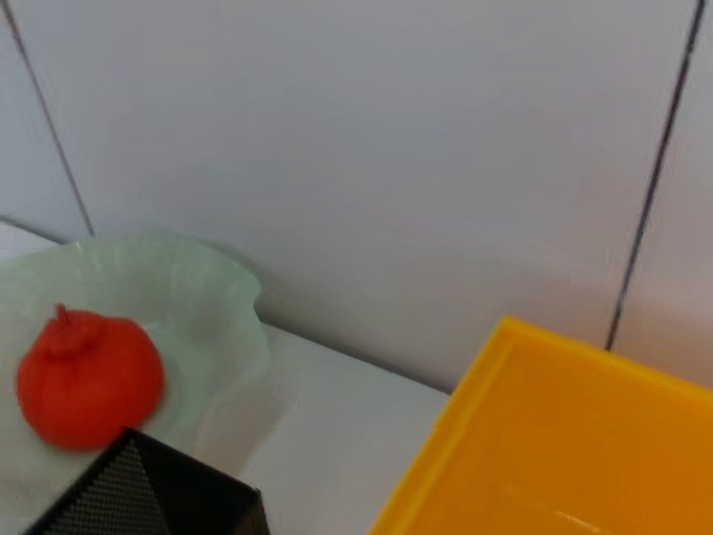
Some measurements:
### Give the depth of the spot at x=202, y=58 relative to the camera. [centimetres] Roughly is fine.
38 cm

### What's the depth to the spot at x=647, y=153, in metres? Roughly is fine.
0.29 m

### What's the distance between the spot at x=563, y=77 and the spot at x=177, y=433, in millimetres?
298 mm

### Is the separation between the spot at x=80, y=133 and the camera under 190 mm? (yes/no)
No

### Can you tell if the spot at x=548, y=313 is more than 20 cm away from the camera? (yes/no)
Yes

